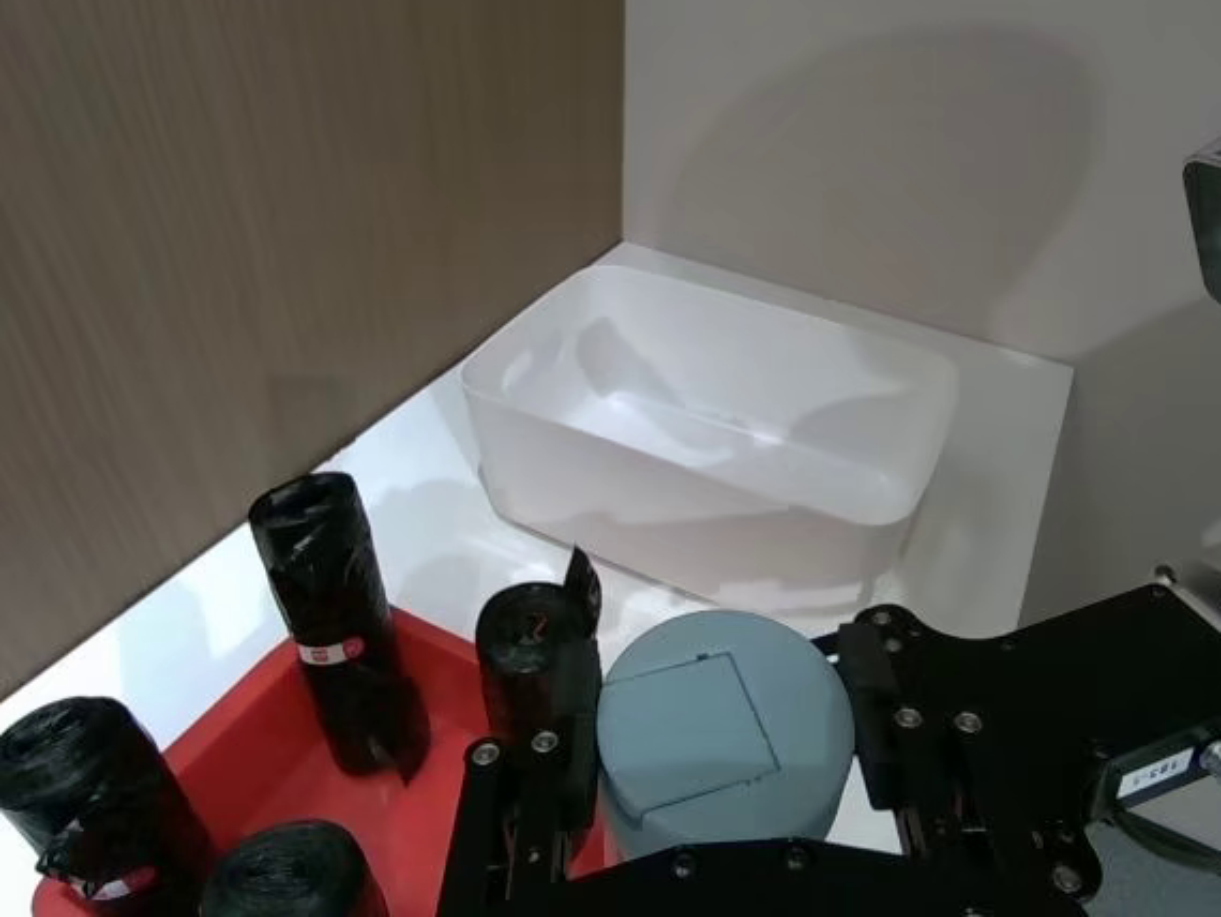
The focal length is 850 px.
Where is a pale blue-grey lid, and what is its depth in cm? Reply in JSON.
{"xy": [725, 714], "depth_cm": 16.6}
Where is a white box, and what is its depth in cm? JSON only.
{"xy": [735, 446], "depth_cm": 67.4}
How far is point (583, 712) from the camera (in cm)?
16.7
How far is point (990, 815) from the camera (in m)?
0.14
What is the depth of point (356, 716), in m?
0.41
